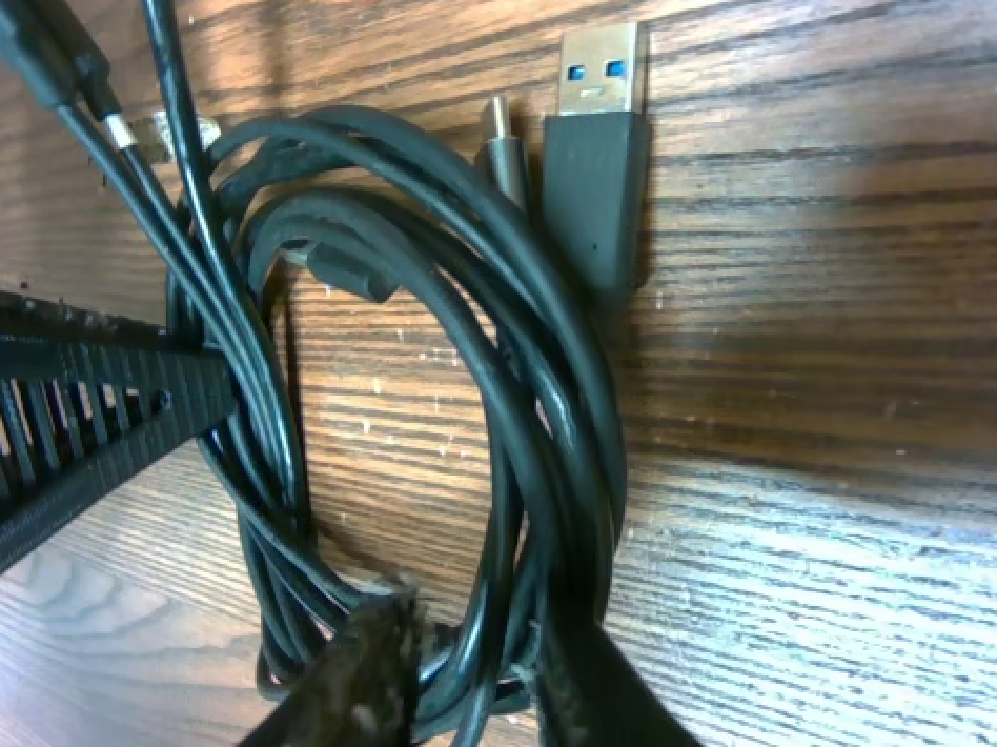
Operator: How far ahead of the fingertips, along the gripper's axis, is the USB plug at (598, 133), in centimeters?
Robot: The approach depth from the fingertips to the USB plug at (598, 133) is about 3.3 centimetres.
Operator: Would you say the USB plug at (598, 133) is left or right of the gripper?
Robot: In the photo, the USB plug at (598, 133) is found to the right of the gripper.
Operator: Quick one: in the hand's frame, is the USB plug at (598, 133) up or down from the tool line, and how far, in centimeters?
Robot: Relative to where the jaws point in the wrist view, the USB plug at (598, 133) is 6.0 centimetres up.
